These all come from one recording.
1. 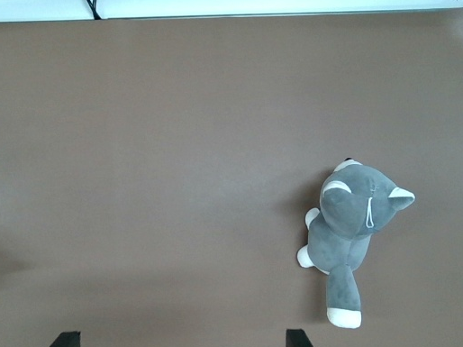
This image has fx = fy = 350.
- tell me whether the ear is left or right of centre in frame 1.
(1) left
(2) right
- (2) right
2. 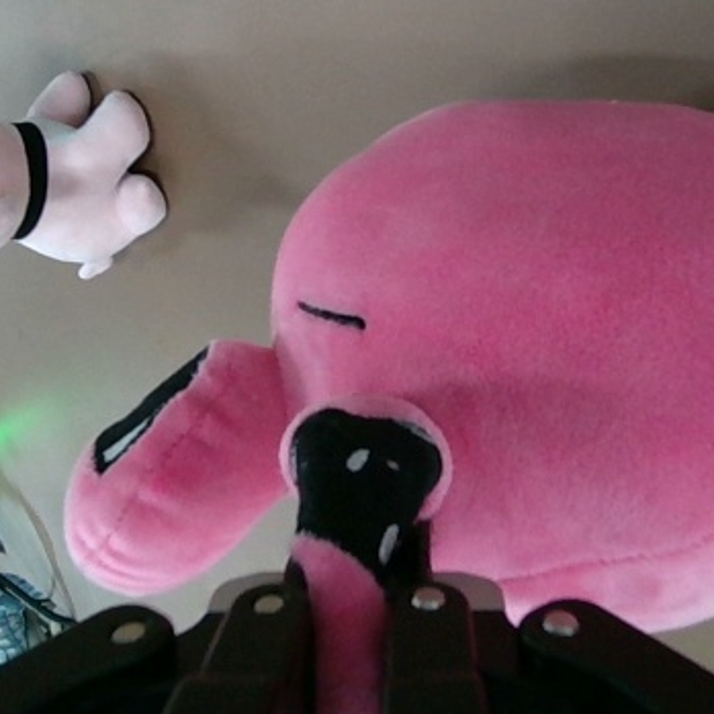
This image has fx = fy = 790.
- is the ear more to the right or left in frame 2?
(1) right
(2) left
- (2) left
